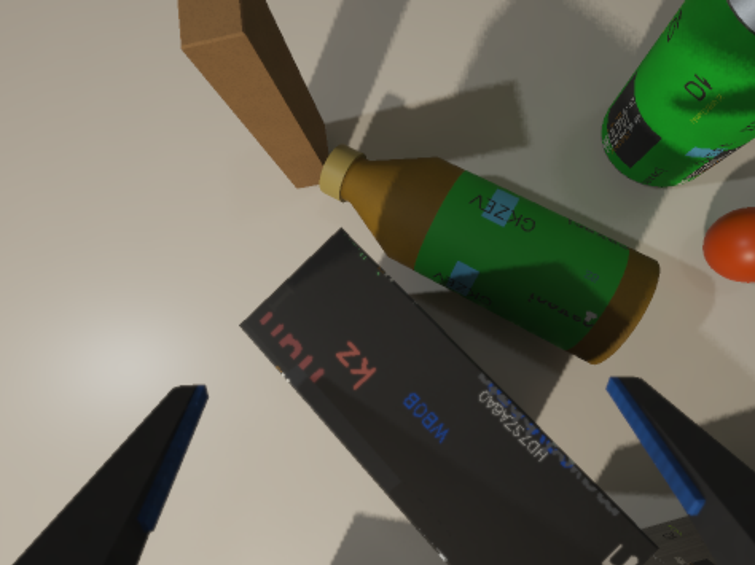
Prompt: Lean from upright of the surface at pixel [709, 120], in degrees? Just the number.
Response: 0

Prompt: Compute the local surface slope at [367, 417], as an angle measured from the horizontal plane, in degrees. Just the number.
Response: 0

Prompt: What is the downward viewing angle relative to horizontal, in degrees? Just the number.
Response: 78

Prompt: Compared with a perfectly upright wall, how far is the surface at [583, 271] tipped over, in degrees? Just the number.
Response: 88

